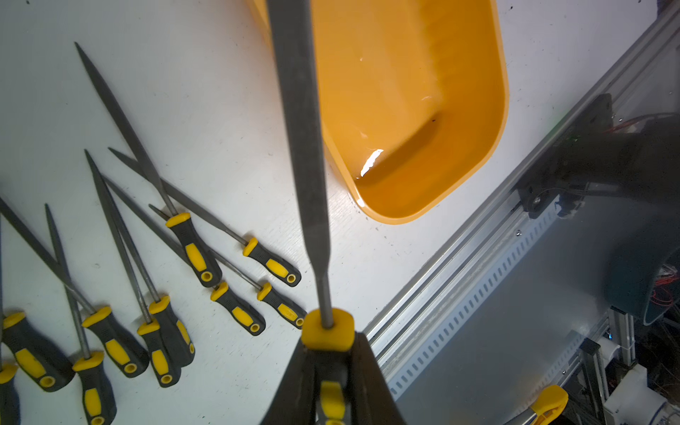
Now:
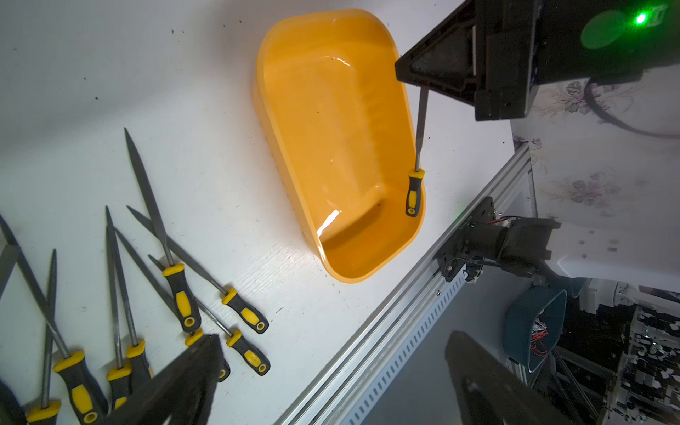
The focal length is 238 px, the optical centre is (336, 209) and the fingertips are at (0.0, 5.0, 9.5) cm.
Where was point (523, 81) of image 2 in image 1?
out of view
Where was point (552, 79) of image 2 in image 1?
out of view
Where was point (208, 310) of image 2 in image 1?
[230, 263]
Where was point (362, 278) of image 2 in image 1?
[414, 216]
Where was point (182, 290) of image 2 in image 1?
[191, 242]
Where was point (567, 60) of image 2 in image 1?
out of view
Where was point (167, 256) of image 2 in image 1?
[167, 204]
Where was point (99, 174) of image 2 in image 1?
[64, 109]
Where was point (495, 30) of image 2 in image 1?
out of view
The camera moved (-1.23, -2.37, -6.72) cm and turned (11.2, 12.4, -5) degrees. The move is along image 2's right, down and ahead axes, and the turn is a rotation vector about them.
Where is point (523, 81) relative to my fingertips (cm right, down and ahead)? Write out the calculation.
In image 1: out of view, so can't triangulate
Estimated depth ≈ 13.2 cm
Right of the camera ≈ 10.5 cm
Down from the camera ≈ -6.7 cm
From the fingertips = (right, down, depth) - fingertips = (10.5, -6.7, 13.2) - (0.0, 5.0, 9.5) = (10.5, -11.7, 3.7) cm
Would the fingertips close on that exact spot? no
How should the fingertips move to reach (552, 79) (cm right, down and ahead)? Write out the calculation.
In image 1: out of view, so can't triangulate
Estimated depth ≈ 14.0 cm
Right of the camera ≈ 12.8 cm
Down from the camera ≈ -7.2 cm
From the fingertips = (right, down, depth) - fingertips = (12.8, -7.2, 14.0) - (0.0, 5.0, 9.5) = (12.8, -12.2, 4.5) cm
Would the fingertips close on that exact spot? no
